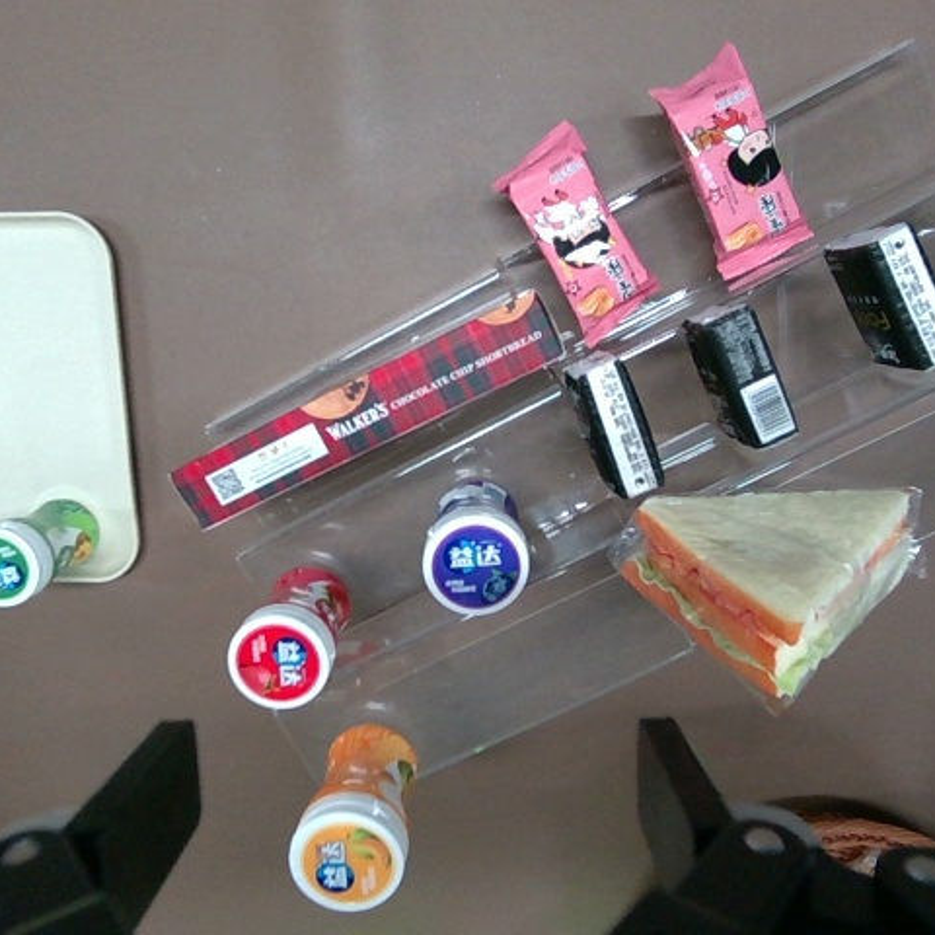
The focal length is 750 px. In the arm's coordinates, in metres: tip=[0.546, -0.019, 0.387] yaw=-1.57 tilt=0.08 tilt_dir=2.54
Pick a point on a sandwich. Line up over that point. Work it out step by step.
Sandwich: at (768, 575)
Spot straight below the gripper: (485, 438)
Offset right in the picture ≈ 0.126 m
Offset up in the picture ≈ -0.026 m
Picture right, in the arm's axes = (cos(yaw), sin(yaw)) = (cos(-1.57), sin(-1.57)) = (0.001, -1.000)
Picture up, in the arm's axes = (-sin(yaw), cos(yaw)) = (1.000, 0.001)
Move = offset right × picture right + offset up × picture up = 0.126 × (0.001, -1.000) + (-0.026) × (1.000, 0.001) = (-0.026, -0.126) m
Target = tip + move = (0.546, -0.019) + (-0.026, -0.126) = (0.520, -0.145) m
Length of the move = √((-0.026)² + (-0.126)²) = 0.129 m
Lined up to begin with (within 0.02 m)? 0.129 ≥ 0.02, so no
